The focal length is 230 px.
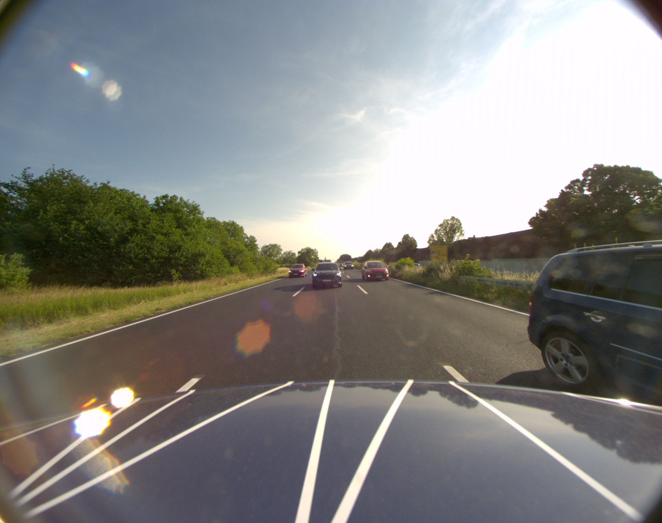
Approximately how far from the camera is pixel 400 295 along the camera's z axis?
1106cm

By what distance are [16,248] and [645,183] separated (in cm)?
5632

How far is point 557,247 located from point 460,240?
82.1 feet

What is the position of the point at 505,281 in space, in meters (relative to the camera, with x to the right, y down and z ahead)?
(2.75, 0.27, 3.69)

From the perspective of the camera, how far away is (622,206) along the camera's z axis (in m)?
19.4

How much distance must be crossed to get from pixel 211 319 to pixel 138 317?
2590mm

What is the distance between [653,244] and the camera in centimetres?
1848

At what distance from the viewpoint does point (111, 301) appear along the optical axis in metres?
11.3

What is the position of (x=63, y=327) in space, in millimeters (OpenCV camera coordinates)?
(-9240, 2180, 7986)

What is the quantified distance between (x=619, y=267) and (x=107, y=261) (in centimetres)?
3105

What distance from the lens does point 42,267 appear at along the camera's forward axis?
20869 mm

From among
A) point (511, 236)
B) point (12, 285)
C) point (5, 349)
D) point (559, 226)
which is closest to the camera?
point (5, 349)

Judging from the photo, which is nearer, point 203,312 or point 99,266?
point 203,312

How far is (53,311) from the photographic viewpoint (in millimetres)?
8967

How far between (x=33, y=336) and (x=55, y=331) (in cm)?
44

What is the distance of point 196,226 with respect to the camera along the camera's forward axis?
29.1 m

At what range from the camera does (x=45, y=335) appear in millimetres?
6372

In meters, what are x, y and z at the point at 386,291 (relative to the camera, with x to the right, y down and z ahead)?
(2.92, 1.48, 12.51)

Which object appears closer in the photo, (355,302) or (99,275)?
(355,302)

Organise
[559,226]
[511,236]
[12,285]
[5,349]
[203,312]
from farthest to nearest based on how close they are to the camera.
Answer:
[511,236], [559,226], [12,285], [203,312], [5,349]

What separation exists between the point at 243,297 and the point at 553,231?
93.1 ft

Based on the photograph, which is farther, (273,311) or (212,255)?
(212,255)

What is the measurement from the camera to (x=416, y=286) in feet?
46.7
